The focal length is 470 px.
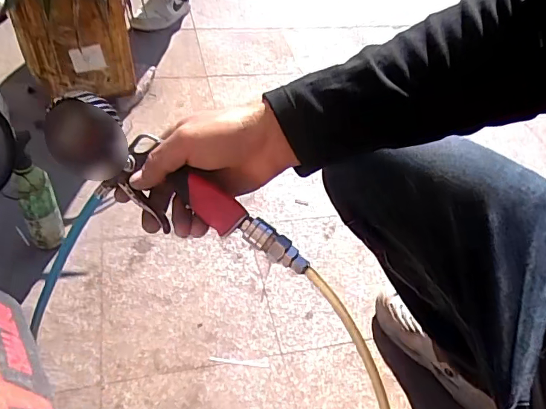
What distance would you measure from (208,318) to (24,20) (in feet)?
2.405

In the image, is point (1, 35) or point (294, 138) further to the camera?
point (1, 35)

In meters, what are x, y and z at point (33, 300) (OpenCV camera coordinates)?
(-0.431, 0.172, 0.834)

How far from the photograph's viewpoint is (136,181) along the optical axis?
0.393m

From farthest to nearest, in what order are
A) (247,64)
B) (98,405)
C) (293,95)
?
(247,64) > (98,405) > (293,95)

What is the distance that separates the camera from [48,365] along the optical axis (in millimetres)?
744

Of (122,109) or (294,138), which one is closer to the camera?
(294,138)

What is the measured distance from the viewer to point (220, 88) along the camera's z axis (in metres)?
1.327

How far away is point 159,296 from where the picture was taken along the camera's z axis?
860 millimetres

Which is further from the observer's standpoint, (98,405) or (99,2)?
(99,2)

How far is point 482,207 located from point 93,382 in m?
0.627

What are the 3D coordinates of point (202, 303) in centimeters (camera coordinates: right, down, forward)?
(-13.2, 18.3, 86.8)

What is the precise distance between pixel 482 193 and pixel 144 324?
592mm

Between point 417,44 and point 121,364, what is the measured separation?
657 mm

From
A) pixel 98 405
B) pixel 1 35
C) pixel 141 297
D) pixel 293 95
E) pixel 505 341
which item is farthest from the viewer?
pixel 1 35

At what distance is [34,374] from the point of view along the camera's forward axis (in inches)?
10.87

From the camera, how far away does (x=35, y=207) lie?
803 mm

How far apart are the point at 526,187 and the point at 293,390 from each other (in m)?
0.486

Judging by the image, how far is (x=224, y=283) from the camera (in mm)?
899

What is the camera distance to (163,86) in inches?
50.22

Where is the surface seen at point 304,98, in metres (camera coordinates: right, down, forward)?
(0.026, -0.087, 0.384)

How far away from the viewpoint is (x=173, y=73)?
1333 millimetres

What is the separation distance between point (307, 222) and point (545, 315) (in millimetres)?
623
